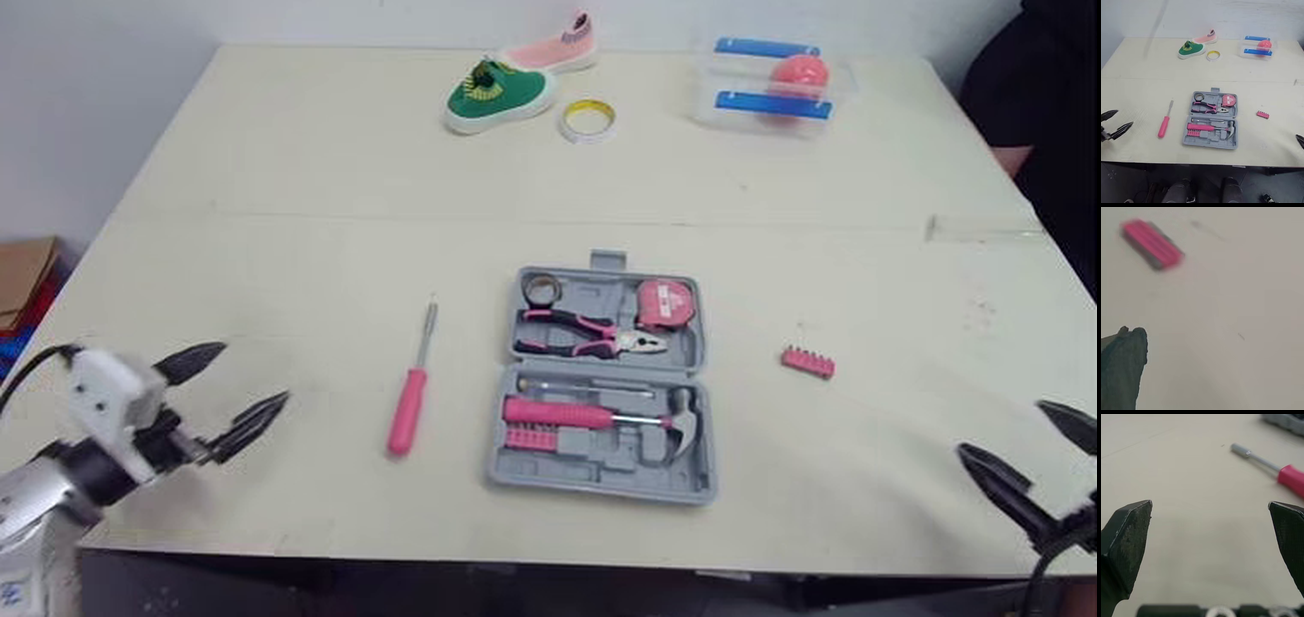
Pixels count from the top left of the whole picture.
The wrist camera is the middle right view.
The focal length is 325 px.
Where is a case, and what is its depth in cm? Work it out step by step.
Location: (1151, 243)
Edge pixels: (1140, 254), (1162, 232)
Span in the image = √((1162 − 1140)² + (254 − 232)²) = 31 px
Actual span ≈ 2.1 cm
Distance from the camera = focal length × actual span / span in the image = 325 × 2.1 / 31 = 22.0 cm
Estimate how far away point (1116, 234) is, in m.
0.22
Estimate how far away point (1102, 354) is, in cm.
7.2
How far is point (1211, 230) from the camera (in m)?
0.25
